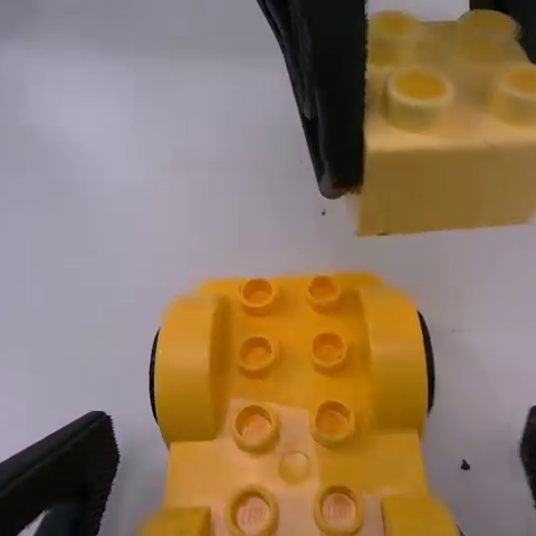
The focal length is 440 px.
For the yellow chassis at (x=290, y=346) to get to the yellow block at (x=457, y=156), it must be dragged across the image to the right.
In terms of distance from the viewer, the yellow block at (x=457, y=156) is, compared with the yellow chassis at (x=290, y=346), closer.
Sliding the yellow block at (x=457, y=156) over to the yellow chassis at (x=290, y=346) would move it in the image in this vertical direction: down.
